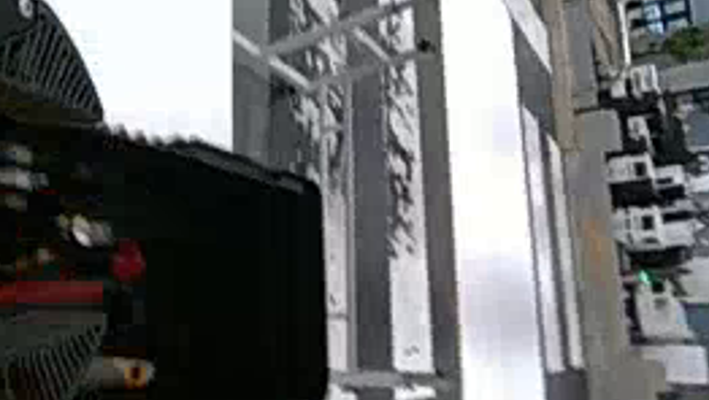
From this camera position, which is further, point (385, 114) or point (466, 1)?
point (385, 114)

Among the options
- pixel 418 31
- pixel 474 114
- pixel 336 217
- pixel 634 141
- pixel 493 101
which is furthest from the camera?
pixel 634 141

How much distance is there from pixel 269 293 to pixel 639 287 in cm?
824.0

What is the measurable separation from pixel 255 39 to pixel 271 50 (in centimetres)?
16.3

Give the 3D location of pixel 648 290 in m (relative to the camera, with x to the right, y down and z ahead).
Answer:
(3.686, 1.155, 7.793)

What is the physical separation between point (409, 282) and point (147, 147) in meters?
2.430

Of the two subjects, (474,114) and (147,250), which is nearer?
(147,250)

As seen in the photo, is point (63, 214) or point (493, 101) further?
point (493, 101)

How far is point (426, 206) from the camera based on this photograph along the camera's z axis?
2.993 meters

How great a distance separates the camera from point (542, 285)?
4932mm

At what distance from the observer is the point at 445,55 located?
1.273m

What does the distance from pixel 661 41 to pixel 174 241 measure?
10826mm

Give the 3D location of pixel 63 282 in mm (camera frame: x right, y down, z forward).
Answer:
(-207, 59, 398)

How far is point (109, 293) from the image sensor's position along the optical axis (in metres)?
0.433

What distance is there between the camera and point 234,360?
1.552 ft

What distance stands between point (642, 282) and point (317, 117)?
684.9 cm

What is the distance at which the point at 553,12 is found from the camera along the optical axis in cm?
620.3

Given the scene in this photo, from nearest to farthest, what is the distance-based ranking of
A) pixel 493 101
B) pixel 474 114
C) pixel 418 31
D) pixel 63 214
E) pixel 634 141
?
pixel 63 214 < pixel 474 114 < pixel 493 101 < pixel 418 31 < pixel 634 141

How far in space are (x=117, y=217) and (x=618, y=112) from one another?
6955mm

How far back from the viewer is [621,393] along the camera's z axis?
19.619ft

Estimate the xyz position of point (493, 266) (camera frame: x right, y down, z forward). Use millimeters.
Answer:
(307, 149, 1350)

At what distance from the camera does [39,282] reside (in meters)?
0.381

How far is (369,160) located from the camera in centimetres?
250.9
